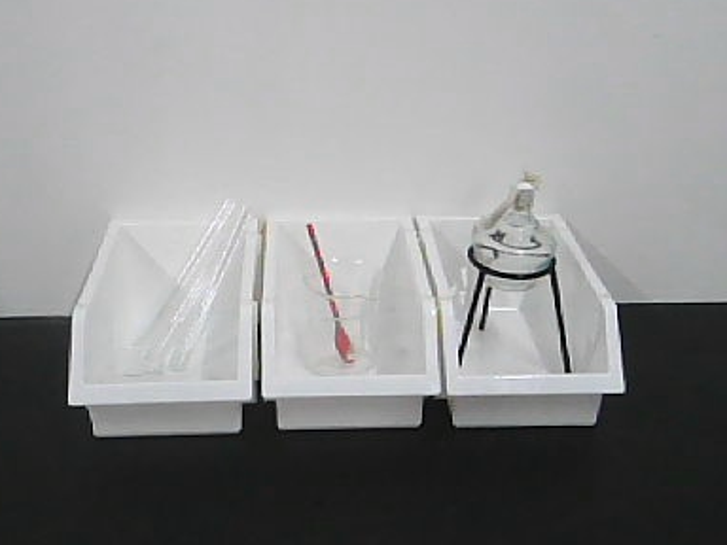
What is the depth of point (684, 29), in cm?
92.5
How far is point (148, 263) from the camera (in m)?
0.979
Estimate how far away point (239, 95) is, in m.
0.925
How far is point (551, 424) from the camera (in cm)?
83.8
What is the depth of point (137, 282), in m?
0.989
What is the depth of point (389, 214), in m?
0.982
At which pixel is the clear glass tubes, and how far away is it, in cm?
(197, 288), 97.2 cm
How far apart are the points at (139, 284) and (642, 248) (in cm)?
54.7
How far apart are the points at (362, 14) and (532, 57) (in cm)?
17.5
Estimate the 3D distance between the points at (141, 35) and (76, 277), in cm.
27.4
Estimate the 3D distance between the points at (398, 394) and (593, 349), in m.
0.189
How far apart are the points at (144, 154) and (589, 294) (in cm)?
45.6
